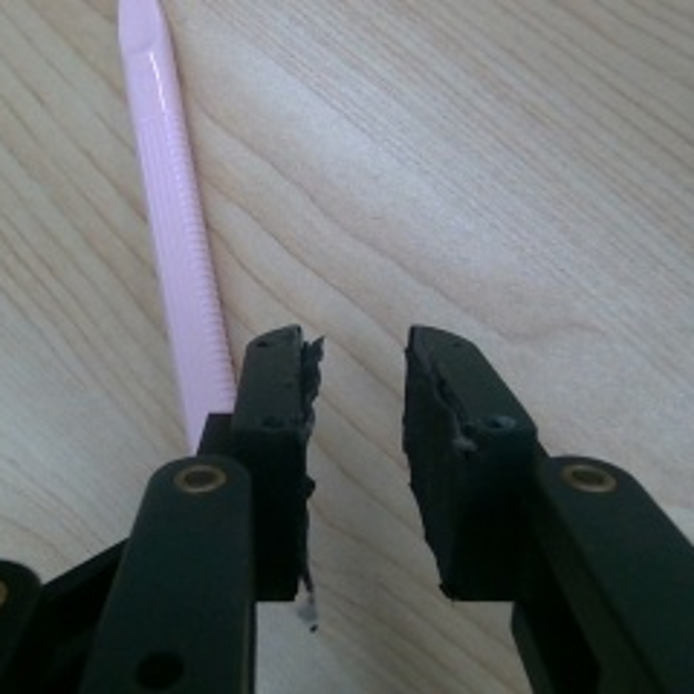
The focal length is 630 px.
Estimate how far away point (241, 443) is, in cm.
7.5
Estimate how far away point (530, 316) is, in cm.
12.9
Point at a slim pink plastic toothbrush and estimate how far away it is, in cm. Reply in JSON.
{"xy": [172, 198], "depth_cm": 14.2}
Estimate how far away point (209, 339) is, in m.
0.138
